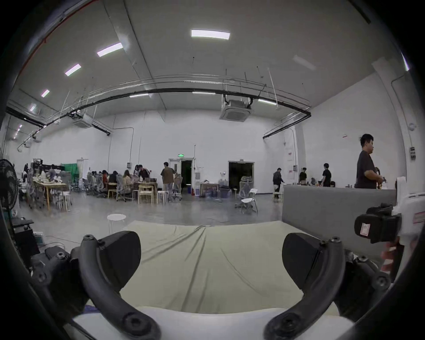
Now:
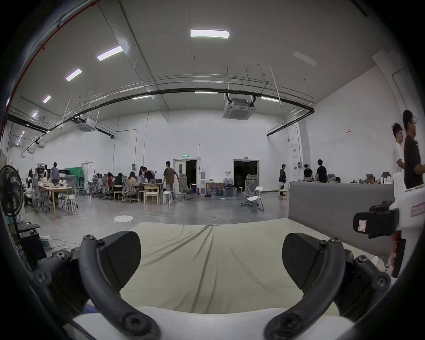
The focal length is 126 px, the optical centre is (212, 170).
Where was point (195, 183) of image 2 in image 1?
[190, 184]
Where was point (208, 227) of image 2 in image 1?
[201, 228]
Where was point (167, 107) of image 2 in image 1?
[164, 107]
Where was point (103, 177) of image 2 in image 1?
[97, 175]
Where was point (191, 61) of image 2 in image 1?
[190, 61]
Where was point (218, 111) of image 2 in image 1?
[215, 112]
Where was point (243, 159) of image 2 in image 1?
[238, 161]
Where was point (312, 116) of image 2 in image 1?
[309, 120]
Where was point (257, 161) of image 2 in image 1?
[252, 163]
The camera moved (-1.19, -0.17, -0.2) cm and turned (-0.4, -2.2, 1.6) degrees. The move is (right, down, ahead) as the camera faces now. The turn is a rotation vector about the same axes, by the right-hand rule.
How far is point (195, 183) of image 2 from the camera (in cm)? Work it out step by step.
Match in image 1: (190, 184)
Lens distortion: small
Without the rotation = (190, 184) rotated by (0.4, 2.2, -1.6) degrees = (195, 184)
Disparity in y = 184 − 183 = 1 px, too small to triangulate
Estimated depth ≈ 726.8 cm
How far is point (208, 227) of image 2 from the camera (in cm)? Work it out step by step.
Match in image 1: (201, 228)
Lens distortion: small
Without the rotation = (201, 228) rotated by (0.4, 2.2, -1.6) degrees = (207, 227)
Disparity in x = 207 − 208 = -1 px, too small to triangulate
Estimated depth ≈ 137.3 cm
